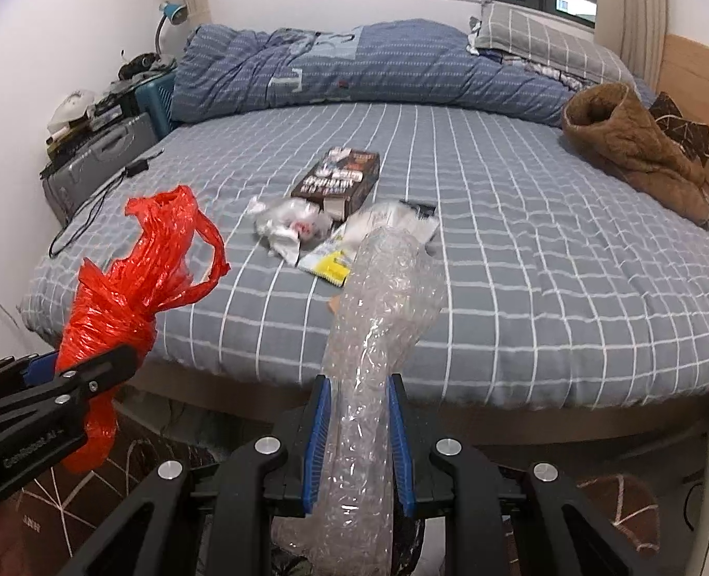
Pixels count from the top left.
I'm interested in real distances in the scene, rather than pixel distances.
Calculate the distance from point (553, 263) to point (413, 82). 79.6 centimetres
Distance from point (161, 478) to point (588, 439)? 61.9 centimetres
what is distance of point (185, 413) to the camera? 78.2 centimetres
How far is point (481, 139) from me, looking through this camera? 69.5 centimetres
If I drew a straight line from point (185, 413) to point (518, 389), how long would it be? 86.5 centimetres
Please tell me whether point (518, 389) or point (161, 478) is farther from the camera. point (518, 389)
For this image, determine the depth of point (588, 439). 40.7 centimetres
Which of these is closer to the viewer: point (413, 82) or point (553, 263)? point (553, 263)
